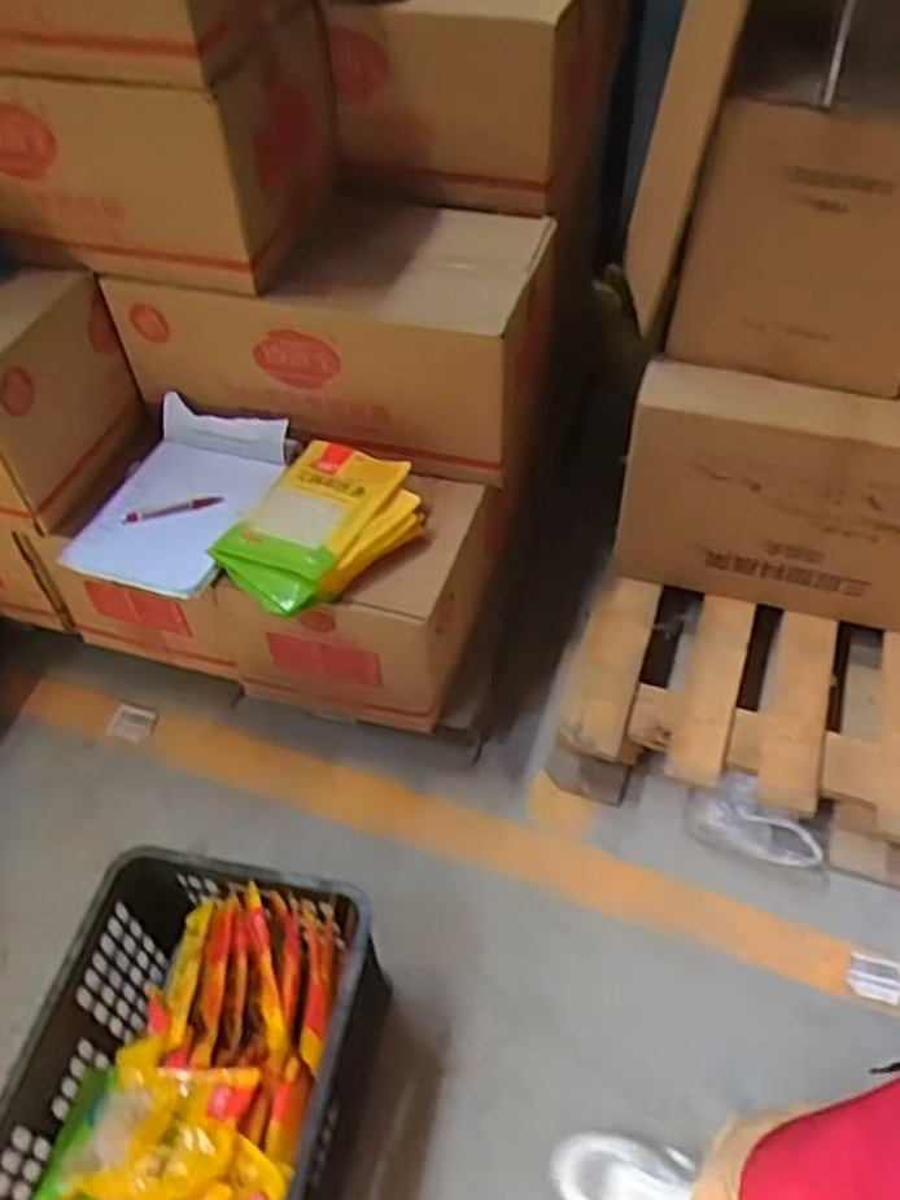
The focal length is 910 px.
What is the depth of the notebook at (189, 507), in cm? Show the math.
Opposite edges: (61, 562), (286, 420)
Physical size ≈ 39.8 cm
Size in pixels = √((286 − 61)² + (562 − 420)²) = 266 px
Distance = focal length × physical size ÷ size in pixels = 910 × 39.8 ÷ 266 = 136.2 cm
